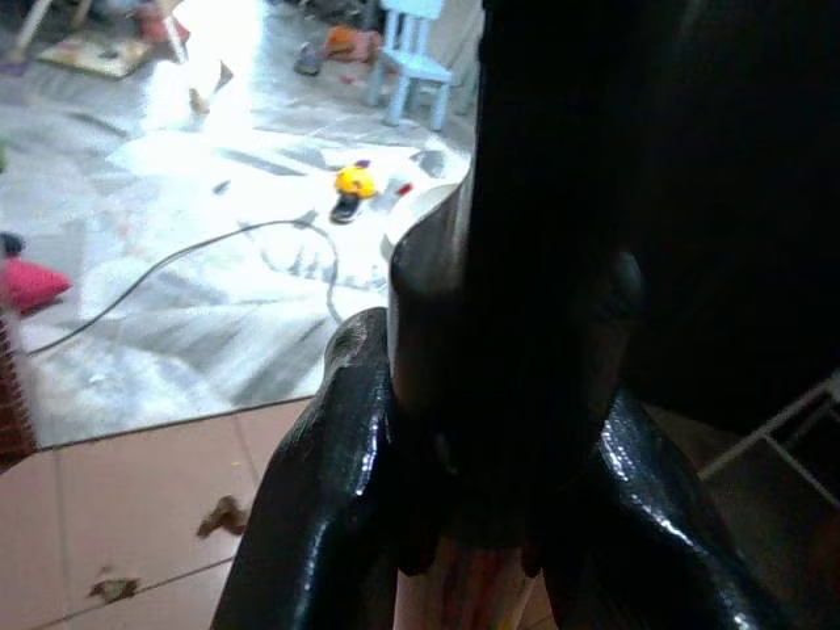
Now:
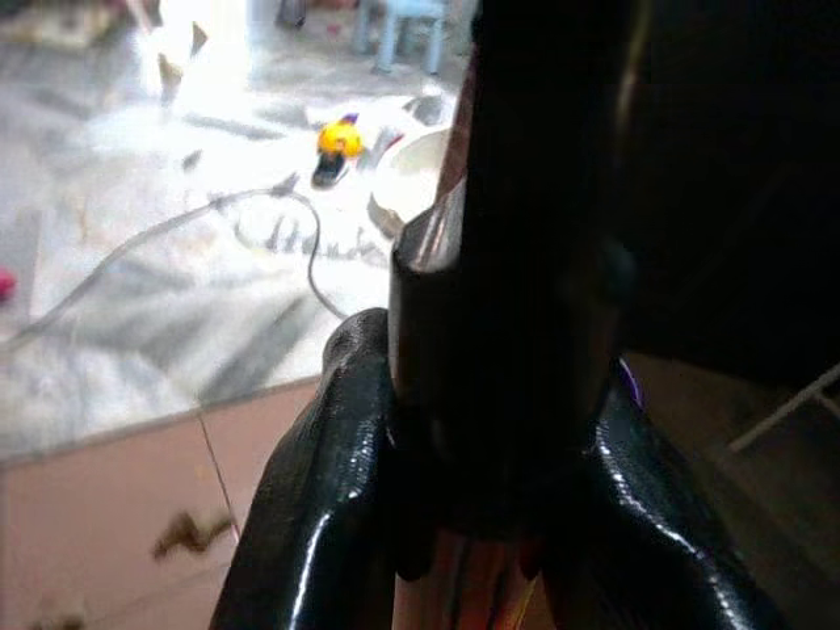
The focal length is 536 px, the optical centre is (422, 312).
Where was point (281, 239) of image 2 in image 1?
[303, 267]
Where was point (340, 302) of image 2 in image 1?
hidden
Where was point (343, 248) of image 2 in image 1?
[359, 280]
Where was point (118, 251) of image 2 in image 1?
[158, 264]
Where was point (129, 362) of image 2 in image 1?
[170, 365]
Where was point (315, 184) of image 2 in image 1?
[333, 220]
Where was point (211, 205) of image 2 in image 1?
[241, 231]
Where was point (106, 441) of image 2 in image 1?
[153, 432]
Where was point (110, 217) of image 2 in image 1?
[150, 233]
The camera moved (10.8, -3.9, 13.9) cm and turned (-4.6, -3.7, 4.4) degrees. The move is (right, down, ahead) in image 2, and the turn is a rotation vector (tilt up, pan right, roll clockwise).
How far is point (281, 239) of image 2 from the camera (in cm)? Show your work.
In image 1: (303, 267)
Lens distortion: small
With the camera's turn undone = (303, 267) rotated by (4.6, 3.7, -4.4) degrees = (333, 232)
Shift in x = 333 - 281 = 52 px
Pixels from centre = 333 - 422 = -89 px
Depth = (focal length * move right - pixels from centre * move ahead) / shift = (536 * 10.8 - (-89) * 13.9) / 52 = (5788.8 - (-1237.1)) / 52 = 7025.9 / 52 = 135.1 cm
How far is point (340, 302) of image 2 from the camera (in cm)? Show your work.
In image 1: hidden, so can't triangulate
Depth ~ 121.5 cm
